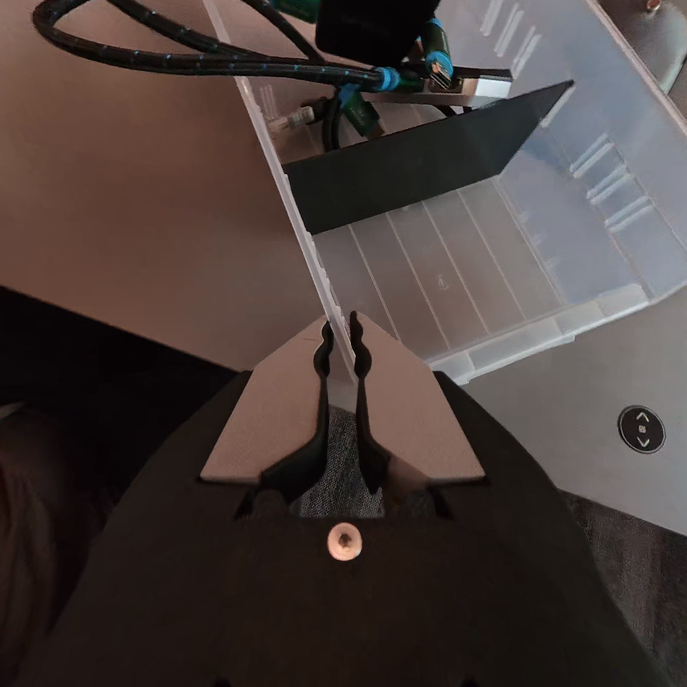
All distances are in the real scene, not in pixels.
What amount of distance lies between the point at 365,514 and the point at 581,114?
38.59 inches

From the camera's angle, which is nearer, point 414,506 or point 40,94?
point 414,506

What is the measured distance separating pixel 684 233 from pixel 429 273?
0.502 ft

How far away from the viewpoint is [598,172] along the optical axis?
0.21 m

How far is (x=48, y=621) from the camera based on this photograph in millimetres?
264

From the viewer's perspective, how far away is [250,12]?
28.8 centimetres

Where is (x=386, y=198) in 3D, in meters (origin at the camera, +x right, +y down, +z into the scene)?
(0.033, -0.114, 0.226)

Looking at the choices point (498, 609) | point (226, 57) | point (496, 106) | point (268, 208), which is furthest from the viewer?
point (268, 208)

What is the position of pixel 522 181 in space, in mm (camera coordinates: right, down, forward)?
(159, -144, 257)

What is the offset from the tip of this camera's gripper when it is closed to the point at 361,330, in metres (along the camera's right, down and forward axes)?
(0.008, 0.008, -0.034)

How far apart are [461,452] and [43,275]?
324 millimetres

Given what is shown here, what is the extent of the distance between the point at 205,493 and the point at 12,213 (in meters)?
0.34

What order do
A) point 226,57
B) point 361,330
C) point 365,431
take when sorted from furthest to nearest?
point 226,57
point 361,330
point 365,431

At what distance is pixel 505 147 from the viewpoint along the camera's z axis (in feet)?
0.72

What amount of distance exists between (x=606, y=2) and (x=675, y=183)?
27.9 centimetres

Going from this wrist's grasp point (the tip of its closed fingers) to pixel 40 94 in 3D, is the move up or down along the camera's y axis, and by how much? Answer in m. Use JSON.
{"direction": "up", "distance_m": 0.218}

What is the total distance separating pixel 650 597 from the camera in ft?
2.84

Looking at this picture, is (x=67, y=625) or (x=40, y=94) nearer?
(x=67, y=625)

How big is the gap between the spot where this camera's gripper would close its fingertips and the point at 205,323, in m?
0.13

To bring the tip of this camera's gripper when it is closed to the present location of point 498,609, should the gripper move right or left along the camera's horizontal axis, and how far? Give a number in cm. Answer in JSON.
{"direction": "right", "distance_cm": 2.3}

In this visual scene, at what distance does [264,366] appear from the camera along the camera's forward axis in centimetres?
9.7

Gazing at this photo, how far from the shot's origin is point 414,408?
8.2cm

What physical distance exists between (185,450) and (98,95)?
0.38 meters

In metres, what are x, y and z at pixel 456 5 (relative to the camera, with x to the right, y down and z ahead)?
(0.098, -0.293, 0.250)

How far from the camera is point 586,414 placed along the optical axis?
220 mm

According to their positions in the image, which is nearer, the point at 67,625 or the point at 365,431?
the point at 67,625

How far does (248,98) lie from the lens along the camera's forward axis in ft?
0.52
